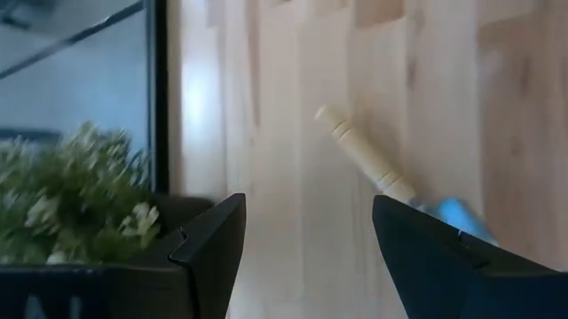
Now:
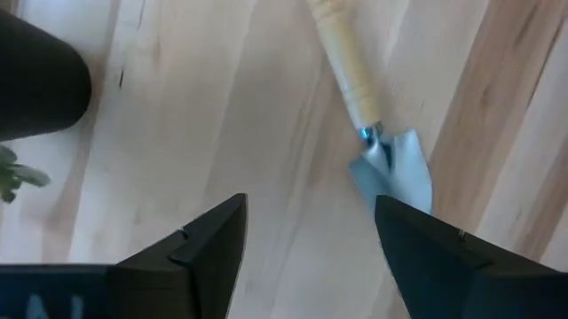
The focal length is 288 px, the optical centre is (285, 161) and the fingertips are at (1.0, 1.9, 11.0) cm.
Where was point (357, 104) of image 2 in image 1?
[390, 187]
